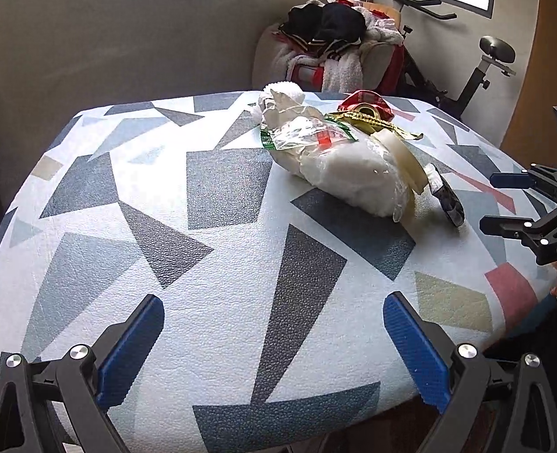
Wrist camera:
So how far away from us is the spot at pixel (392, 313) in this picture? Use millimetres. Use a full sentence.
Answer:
The distance from the camera to the spot at pixel (392, 313) is 109 mm.
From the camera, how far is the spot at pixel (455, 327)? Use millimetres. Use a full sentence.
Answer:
The distance from the camera to the spot at pixel (455, 327) is 176 mm.
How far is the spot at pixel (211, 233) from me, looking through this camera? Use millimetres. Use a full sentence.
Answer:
The distance from the camera to the spot at pixel (211, 233) is 236 mm.
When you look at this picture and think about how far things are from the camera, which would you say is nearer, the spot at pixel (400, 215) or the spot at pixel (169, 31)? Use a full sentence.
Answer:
Between the spot at pixel (400, 215) and the spot at pixel (169, 31), the one that comes first in depth is the spot at pixel (400, 215).
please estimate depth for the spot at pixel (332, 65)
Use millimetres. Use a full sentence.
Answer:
The spot at pixel (332, 65) sits 933 mm from the camera.
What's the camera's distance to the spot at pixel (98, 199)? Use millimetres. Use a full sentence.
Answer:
The spot at pixel (98, 199) appears at a camera distance of 256 mm.
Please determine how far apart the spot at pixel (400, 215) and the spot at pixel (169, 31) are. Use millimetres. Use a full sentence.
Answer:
The 3D distance between the spot at pixel (400, 215) and the spot at pixel (169, 31) comes to 1098 mm.
